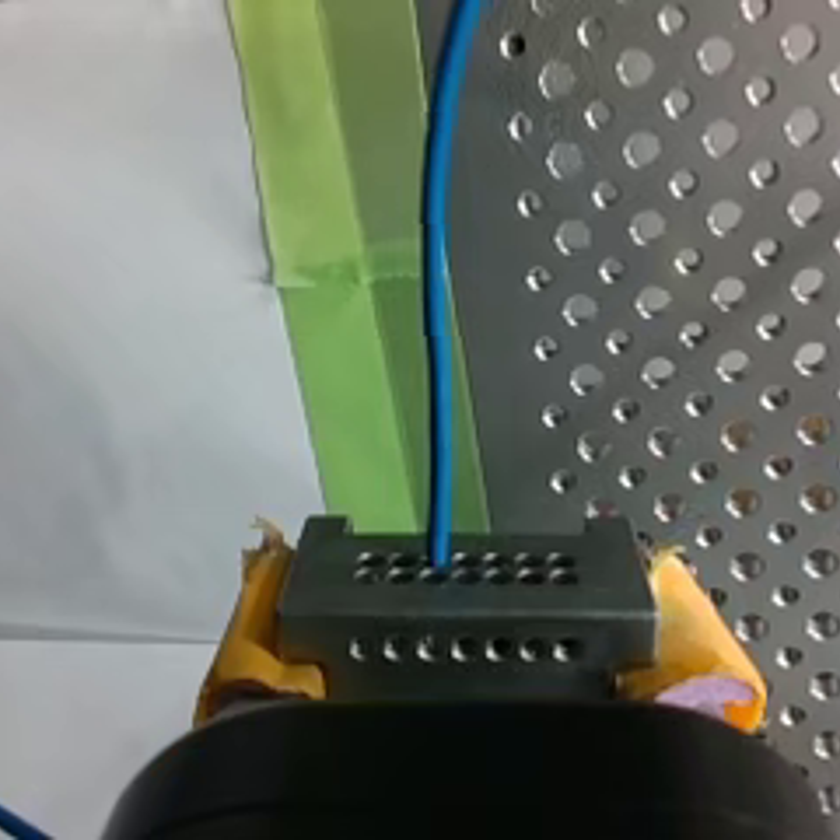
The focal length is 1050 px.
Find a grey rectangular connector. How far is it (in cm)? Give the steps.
Position in the image: (467, 586)
Edges: (281, 610), (652, 610)
Size in pixels = 652 - 281 = 371 px
Real size ≈ 4.0 cm
Distance = focal length × real size / size in pixels = 1050 × 4.0 / 371 = 11.3 cm
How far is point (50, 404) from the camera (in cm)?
33.6
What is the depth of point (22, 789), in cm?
40.0
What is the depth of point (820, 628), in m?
0.312
